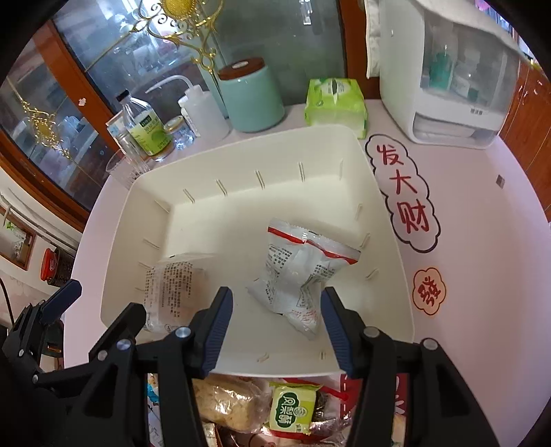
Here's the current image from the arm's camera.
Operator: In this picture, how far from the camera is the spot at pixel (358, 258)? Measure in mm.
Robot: 174 millimeters.
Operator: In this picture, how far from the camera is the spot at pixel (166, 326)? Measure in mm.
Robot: 194 millimeters.
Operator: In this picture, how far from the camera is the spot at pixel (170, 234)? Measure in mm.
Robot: 302 millimeters.
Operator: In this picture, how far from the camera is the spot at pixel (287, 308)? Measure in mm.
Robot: 178 millimeters.
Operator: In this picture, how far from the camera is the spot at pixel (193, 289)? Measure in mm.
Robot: 216 millimeters.
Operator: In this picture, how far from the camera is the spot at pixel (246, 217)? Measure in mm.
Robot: 281 millimeters.
